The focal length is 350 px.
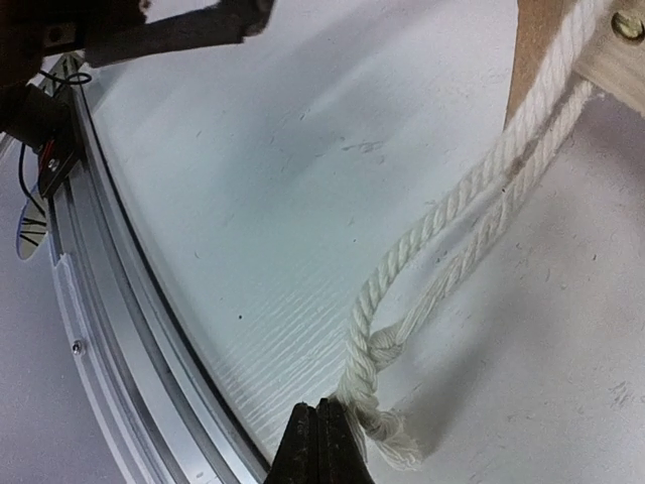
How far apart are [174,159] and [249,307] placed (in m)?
0.131

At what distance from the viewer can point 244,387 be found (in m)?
0.162

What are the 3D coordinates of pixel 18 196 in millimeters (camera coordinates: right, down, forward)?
(-377, -60, 325)

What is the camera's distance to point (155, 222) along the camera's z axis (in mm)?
222

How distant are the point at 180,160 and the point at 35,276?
191 millimetres

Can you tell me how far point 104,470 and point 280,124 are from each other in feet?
0.839

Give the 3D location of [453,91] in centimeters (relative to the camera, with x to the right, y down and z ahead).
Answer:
(7.7, -8.5, 17.1)

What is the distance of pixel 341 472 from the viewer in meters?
0.061

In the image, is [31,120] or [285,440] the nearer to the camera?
[285,440]

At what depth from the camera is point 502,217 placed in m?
0.139

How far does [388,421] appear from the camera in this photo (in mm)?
131

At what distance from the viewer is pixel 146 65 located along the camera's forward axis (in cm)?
31.4

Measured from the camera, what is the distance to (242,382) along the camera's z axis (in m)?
0.164

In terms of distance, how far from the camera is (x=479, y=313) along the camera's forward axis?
0.134 m

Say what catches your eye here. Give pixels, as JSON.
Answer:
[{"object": "rope", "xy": [443, 234]}]

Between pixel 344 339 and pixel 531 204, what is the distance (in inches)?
4.23

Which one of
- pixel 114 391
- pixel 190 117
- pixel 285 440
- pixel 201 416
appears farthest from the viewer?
pixel 190 117

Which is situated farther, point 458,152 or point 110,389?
point 110,389
